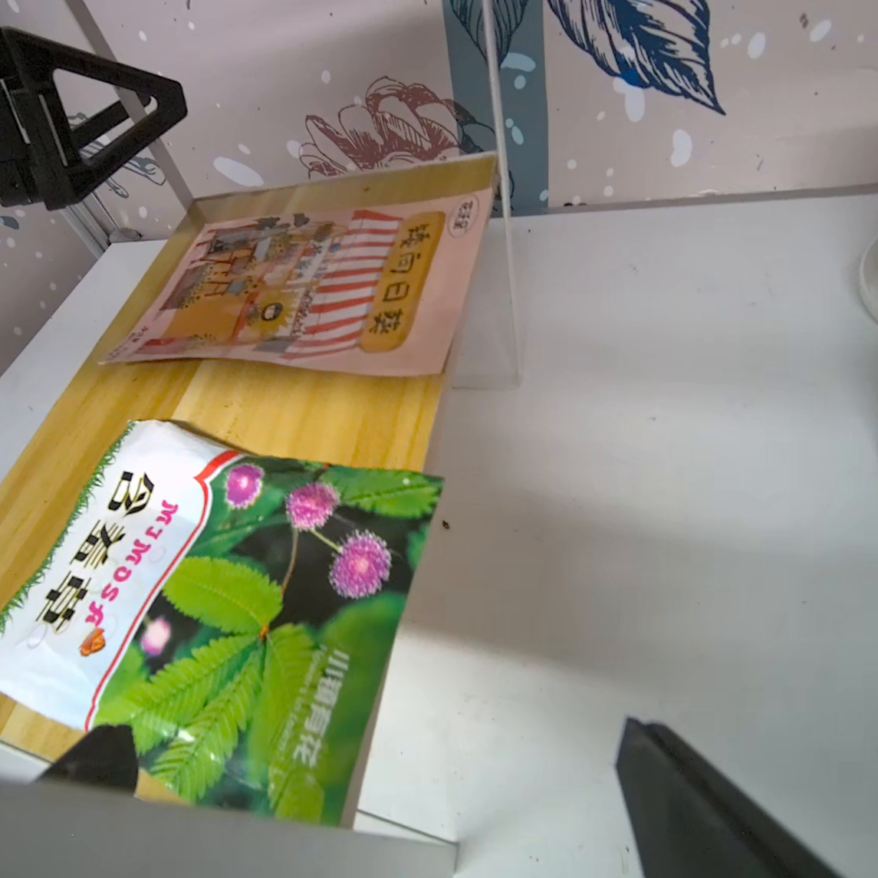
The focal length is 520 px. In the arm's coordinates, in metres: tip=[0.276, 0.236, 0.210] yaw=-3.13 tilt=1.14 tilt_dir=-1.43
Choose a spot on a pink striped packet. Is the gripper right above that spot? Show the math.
Pink striped packet: pixel (314, 287)
Where the gripper would land: (488, 833)
Gap right in the image ~ -0.040 m
Gap up in the image ~ 0.188 m
Image right, in the arm's axes = (cos(yaw), sin(yaw)) = (cos(-3.13), sin(-3.13)) = (-1.000, -0.012)
Image up, in the arm's axes = (-sin(yaw), cos(yaw)) = (0.012, -1.000)
Move = gap right * image right + gap up * image up = -0.040 * (-1.000, -0.012) + 0.188 * (0.012, -1.000) = (0.042, -0.188) m
New position = tip + move = (0.276, 0.236) + (0.042, -0.188) = (0.318, 0.048) m
Distance to move = sqrt(0.042**2 + (-0.188)**2) = 0.193 m
Lined up (within 0.02 m)? 0.193 >= 0.02, so no
